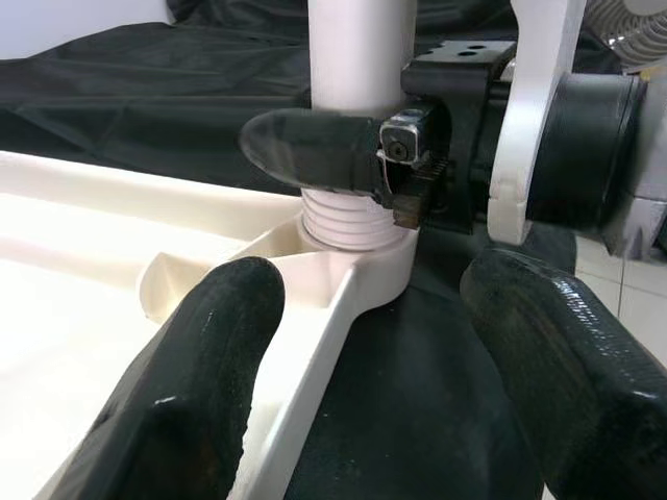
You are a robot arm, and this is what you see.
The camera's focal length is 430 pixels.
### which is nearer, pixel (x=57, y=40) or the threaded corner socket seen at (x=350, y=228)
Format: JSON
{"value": "threaded corner socket seen at (x=350, y=228)"}

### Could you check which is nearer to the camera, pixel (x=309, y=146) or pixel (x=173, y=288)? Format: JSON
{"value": "pixel (x=309, y=146)"}

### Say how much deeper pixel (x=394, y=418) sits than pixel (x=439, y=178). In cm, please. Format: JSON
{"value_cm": 5.0}

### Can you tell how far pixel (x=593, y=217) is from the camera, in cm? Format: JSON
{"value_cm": 11.5}

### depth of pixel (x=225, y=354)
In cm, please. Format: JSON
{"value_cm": 6.6}

